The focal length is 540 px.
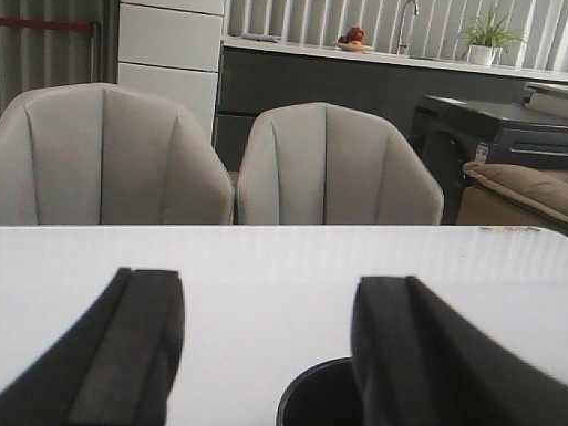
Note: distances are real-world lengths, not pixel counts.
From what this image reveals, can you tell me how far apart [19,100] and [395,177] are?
2.674 feet

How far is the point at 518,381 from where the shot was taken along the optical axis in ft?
0.265

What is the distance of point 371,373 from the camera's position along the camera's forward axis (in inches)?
4.05

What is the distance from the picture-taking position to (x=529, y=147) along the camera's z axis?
2.160m

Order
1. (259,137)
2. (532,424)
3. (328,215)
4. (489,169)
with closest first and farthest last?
(532,424) < (259,137) < (328,215) < (489,169)

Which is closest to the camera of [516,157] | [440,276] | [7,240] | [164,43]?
[7,240]

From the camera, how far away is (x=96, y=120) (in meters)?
1.101

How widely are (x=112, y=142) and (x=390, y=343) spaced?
1.091 m

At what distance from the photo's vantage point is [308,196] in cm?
126.2

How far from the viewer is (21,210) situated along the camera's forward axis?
100.3cm

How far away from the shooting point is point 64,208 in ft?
3.519

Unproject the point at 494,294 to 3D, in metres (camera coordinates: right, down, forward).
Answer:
(0.303, 0.117, 0.802)

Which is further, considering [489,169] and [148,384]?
[489,169]

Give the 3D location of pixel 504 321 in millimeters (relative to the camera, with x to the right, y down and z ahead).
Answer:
(288, 141, 732)

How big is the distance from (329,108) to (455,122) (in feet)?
3.699

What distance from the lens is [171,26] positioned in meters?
3.057

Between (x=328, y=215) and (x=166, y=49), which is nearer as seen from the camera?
(x=328, y=215)

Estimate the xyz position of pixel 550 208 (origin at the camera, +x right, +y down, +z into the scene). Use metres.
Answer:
(0.849, -0.016, 1.762)

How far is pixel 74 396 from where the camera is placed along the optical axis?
0.244 ft

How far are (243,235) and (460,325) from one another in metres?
0.793

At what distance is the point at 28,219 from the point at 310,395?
784mm

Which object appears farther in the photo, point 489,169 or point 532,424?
point 489,169

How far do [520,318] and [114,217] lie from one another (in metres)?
0.782
